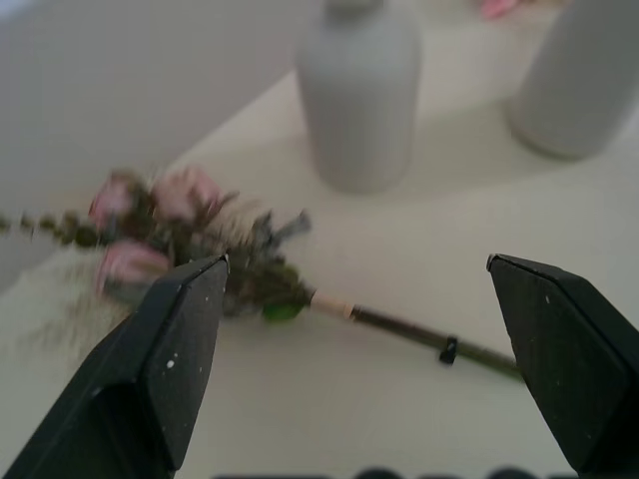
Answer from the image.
Q: whether pixel (372, 185) is farther from the viewer than pixel (182, 243)
A: yes
Q: Estimate the camera's range to pixel (134, 401). Use meters. Just the number.
A: 0.058
Q: what is distance of pixel (101, 324) to the camera
Use meters. Just the number.
A: 0.279
Q: Who's closer to the camera, pixel (300, 301) or pixel (546, 348)?
A: pixel (546, 348)
Q: Is pixel (363, 341) at less than 0.1 m from the camera?
A: no
Q: Roughly how far is pixel (363, 341) from pixel (546, 348) in the actual scene, in meters? Just the number.
A: 0.171
Q: What distance separates pixel (300, 301) from pixel (182, 243), in meters? Just the number.
A: 0.082
